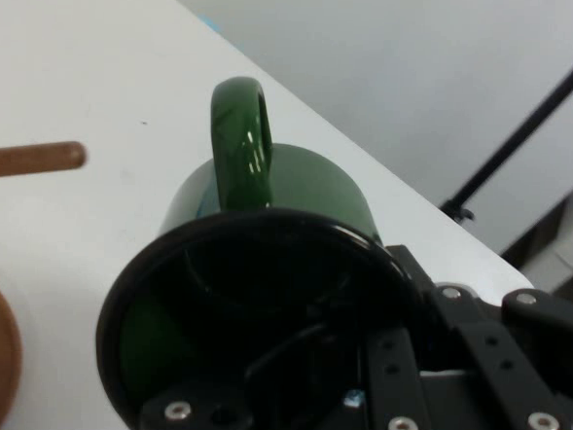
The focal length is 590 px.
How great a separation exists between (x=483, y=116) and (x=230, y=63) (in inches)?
20.98

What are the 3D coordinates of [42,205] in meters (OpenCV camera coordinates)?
(-0.159, -0.006, 0.388)

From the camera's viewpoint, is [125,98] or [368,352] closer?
[368,352]

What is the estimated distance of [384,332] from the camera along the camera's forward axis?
0.129m

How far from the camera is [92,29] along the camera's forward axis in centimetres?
54.5

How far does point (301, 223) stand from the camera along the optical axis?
134 millimetres

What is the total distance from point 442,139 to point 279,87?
47.7cm

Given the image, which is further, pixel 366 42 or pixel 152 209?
pixel 366 42

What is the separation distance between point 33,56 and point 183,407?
1.450 feet

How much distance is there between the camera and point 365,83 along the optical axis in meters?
1.020

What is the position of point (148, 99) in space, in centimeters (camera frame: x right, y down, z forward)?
(-12.1, -10.1, 51.6)

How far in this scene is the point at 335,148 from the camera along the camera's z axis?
0.619 metres

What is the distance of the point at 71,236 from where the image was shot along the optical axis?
38.3 centimetres

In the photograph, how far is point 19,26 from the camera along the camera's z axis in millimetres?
496

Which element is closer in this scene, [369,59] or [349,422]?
[349,422]

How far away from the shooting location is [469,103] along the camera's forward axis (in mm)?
987

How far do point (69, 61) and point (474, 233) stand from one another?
2.652 feet
